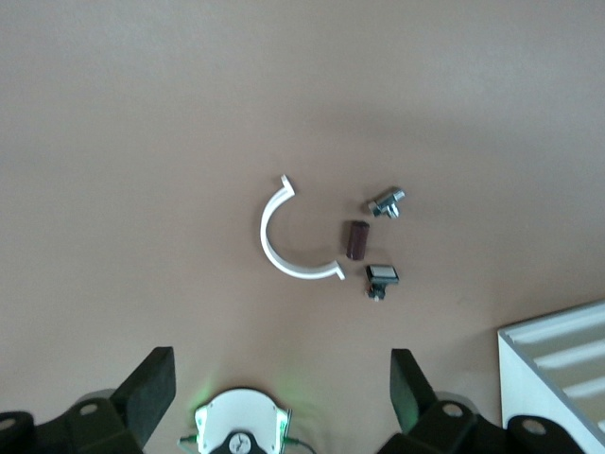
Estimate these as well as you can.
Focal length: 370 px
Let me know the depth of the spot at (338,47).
19.5 in

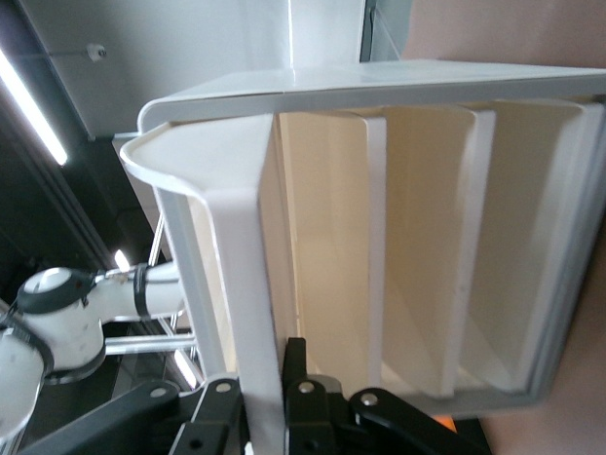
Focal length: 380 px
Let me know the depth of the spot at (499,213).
11.2 in

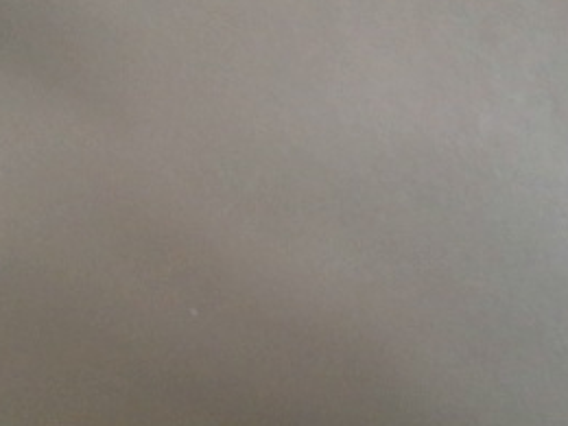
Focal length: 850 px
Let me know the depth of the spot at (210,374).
15.4 in

